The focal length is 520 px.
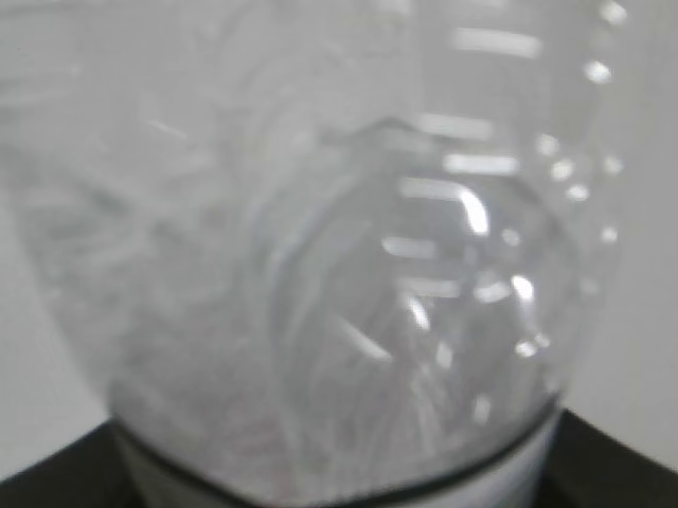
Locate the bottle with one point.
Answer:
(350, 264)

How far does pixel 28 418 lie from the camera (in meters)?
0.229

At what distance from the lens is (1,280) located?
21.8 cm

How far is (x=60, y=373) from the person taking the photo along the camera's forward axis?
0.246 metres

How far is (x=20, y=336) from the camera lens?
22.6 cm

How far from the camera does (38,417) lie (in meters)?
0.234

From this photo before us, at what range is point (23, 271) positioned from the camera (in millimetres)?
227

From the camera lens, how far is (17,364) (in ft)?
0.737

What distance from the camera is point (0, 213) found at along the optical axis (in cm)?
21.9
